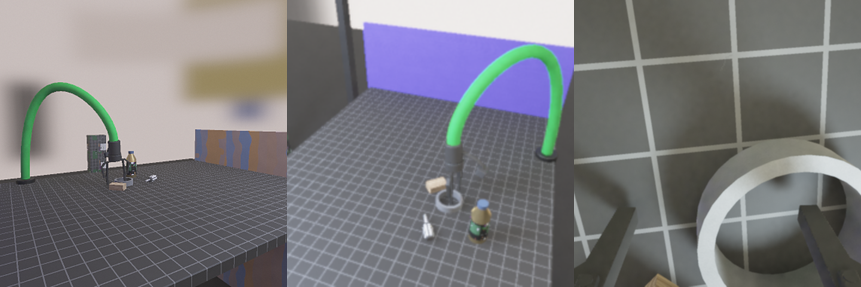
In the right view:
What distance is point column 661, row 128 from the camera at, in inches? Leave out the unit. 5.1
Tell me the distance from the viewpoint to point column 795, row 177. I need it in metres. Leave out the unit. 0.142
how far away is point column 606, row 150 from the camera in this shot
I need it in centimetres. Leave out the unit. 12.9
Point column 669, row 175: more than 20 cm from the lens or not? no
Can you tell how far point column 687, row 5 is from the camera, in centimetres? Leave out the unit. 11.4
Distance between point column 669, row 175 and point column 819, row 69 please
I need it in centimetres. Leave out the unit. 8.8
